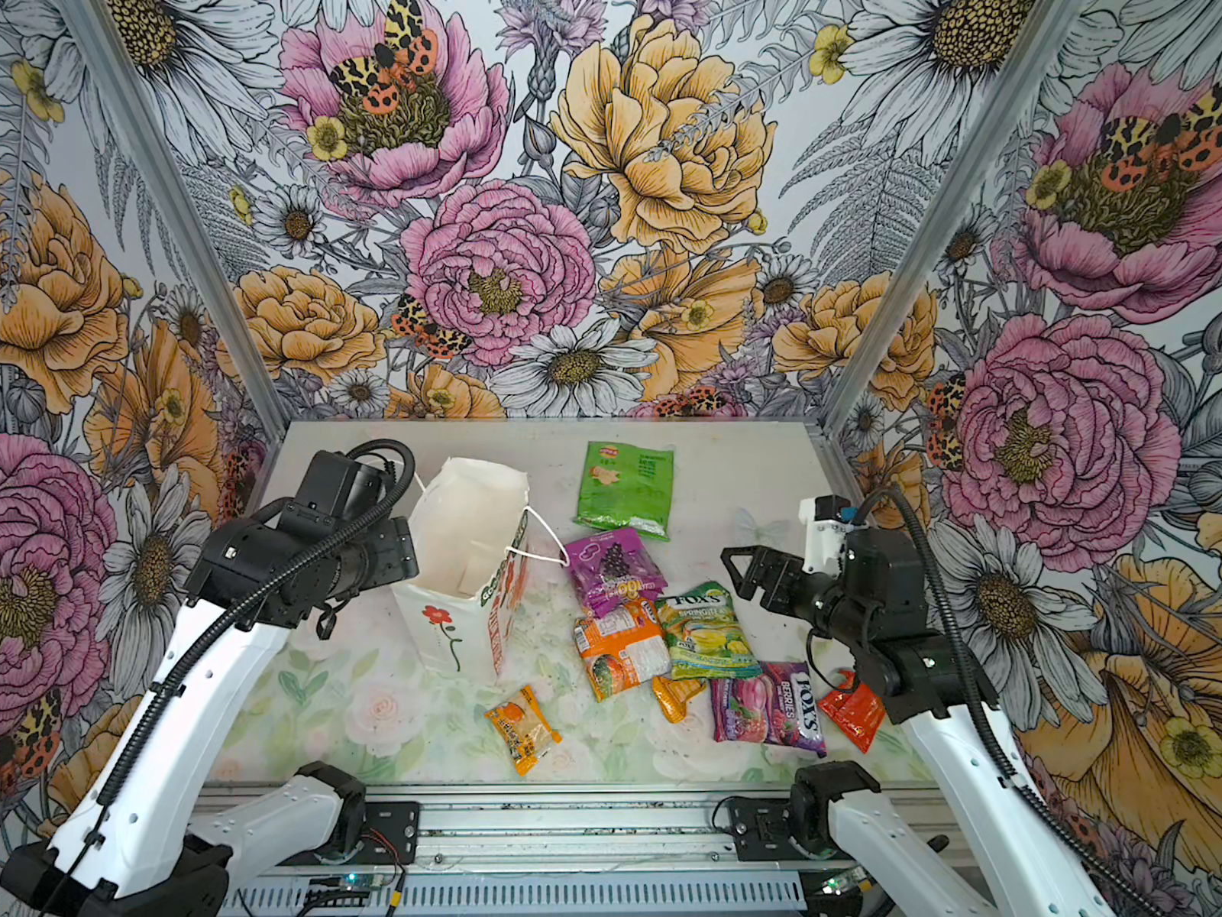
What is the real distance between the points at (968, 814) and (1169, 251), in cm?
62.8
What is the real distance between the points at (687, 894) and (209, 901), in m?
0.560
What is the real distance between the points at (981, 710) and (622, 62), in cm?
84.9
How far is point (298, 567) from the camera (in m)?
0.420
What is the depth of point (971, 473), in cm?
89.3
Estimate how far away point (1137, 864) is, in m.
0.656
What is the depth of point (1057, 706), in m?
0.755
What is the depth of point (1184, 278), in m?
0.604
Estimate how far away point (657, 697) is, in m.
0.858
